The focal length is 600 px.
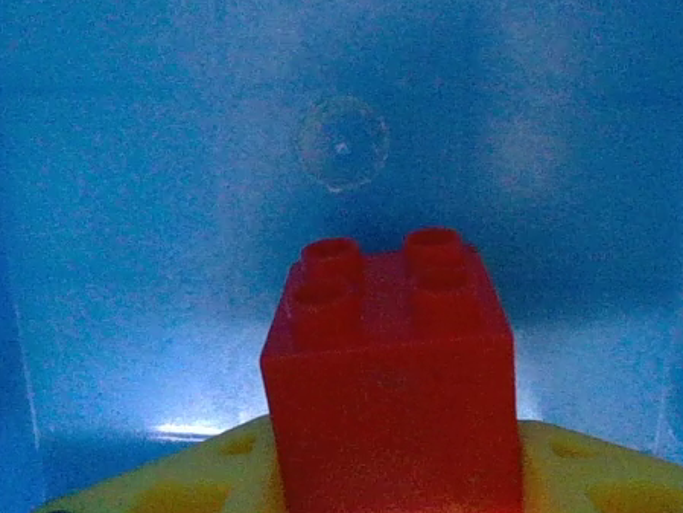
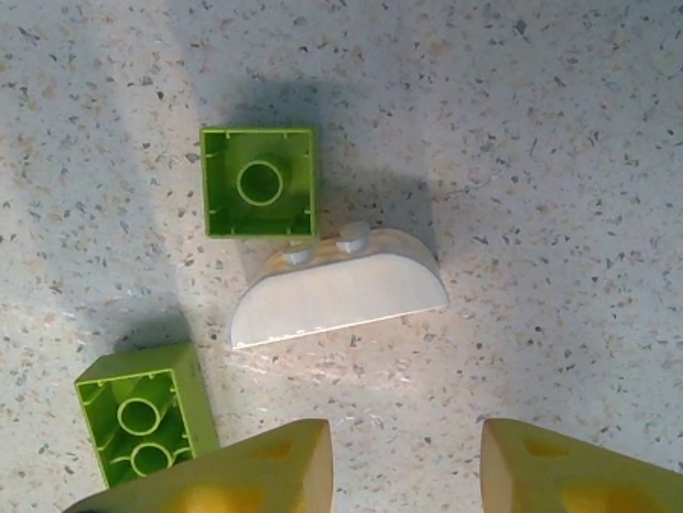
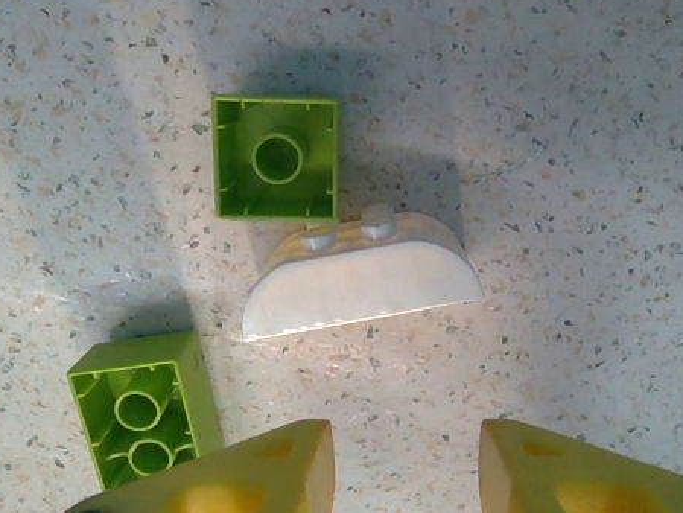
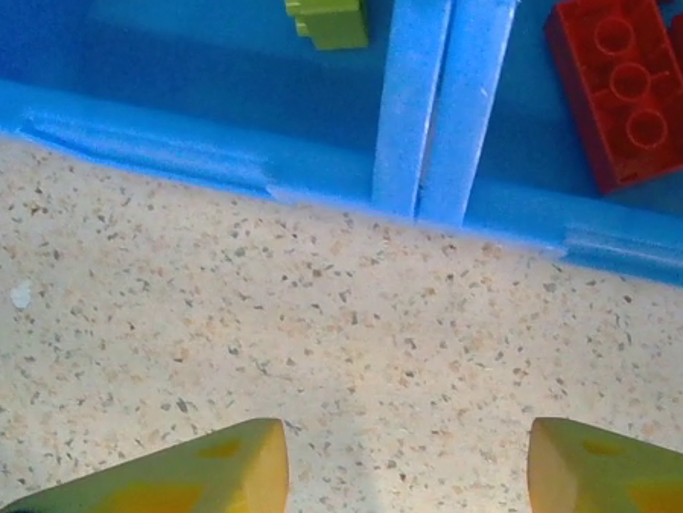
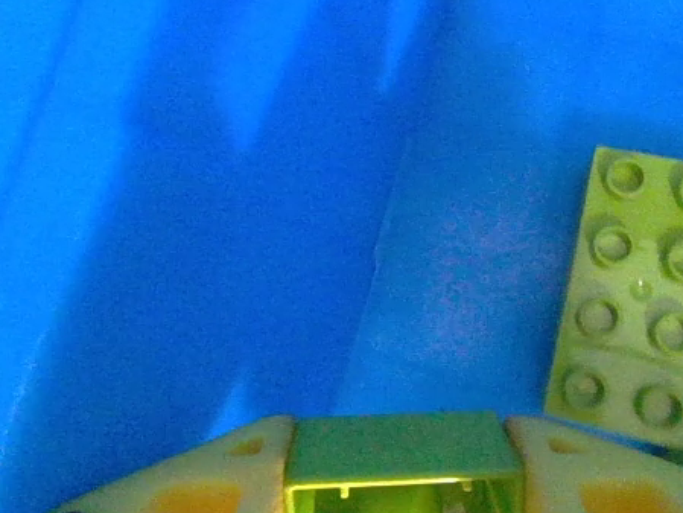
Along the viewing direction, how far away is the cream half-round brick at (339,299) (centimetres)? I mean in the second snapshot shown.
17cm
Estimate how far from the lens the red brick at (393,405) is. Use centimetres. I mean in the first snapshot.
8cm
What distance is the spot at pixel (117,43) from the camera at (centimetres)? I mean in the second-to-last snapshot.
23cm
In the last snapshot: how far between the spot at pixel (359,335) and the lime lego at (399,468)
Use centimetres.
9cm
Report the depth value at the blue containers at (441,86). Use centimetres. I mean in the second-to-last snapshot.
12cm
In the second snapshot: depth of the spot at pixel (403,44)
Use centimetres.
18cm
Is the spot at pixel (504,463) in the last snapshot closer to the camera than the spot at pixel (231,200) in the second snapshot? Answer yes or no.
Yes
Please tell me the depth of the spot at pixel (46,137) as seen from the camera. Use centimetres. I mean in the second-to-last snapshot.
18cm
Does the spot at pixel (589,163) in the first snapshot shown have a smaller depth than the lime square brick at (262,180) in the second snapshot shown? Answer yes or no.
Yes
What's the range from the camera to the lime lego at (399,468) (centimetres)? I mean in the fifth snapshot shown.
8cm
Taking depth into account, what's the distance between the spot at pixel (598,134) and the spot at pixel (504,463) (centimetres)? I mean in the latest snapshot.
10cm
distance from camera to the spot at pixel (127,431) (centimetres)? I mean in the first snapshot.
12cm
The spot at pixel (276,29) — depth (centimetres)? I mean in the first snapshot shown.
10cm
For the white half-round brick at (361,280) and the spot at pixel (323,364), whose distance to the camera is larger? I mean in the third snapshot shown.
The spot at pixel (323,364)
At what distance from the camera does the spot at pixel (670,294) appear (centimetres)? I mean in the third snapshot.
18cm
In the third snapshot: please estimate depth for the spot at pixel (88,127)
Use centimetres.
18cm
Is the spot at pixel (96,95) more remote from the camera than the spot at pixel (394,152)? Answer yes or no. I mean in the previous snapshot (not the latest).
Yes
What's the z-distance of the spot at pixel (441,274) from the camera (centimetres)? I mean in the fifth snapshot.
16cm
